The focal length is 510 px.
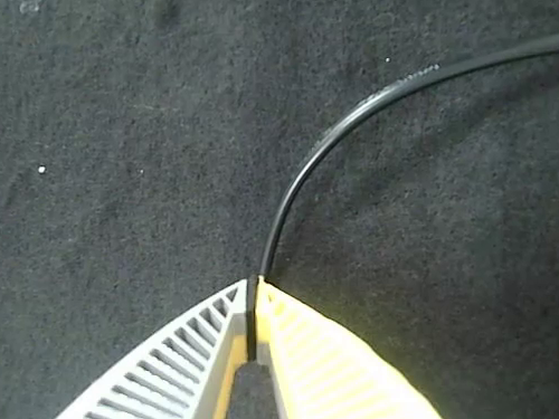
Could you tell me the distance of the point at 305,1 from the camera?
0.465 feet

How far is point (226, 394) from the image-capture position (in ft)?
0.34

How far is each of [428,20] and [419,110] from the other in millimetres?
23

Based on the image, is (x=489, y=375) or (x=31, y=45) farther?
(x=31, y=45)

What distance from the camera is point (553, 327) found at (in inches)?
4.69

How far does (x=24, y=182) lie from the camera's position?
0.16 m

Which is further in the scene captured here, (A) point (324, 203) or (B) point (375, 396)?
(A) point (324, 203)

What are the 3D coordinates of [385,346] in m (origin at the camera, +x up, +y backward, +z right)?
(-0.035, -0.129, 0.027)

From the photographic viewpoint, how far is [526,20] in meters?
0.13

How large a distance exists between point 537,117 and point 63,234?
0.450 feet

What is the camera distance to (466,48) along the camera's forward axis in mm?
129

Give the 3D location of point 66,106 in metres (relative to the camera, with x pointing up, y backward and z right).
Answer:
(0.032, -0.161, -0.067)

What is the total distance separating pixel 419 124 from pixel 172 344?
8.1 cm

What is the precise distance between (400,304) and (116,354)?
0.275 ft

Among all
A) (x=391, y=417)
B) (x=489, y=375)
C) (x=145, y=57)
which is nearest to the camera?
(x=391, y=417)

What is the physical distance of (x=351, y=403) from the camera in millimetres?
87

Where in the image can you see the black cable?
[379,95]

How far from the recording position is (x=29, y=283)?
0.16m
